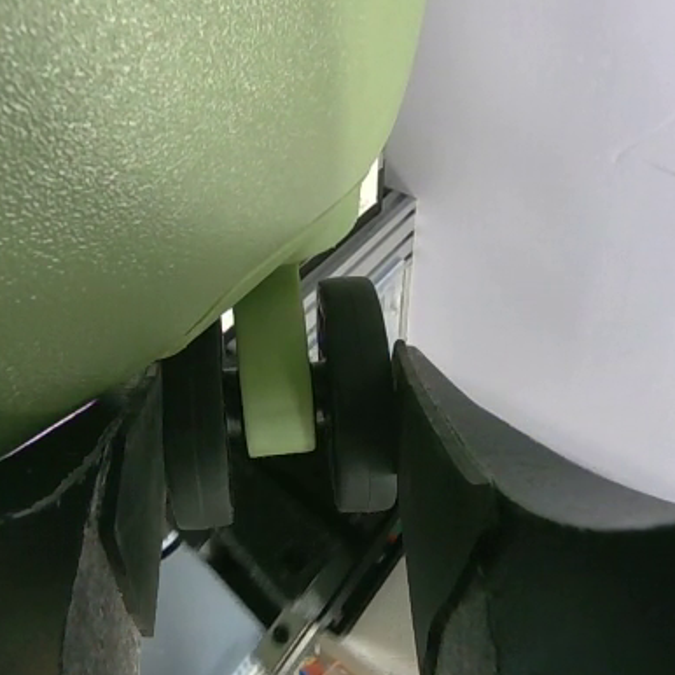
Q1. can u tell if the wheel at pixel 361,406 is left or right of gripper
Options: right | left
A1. right

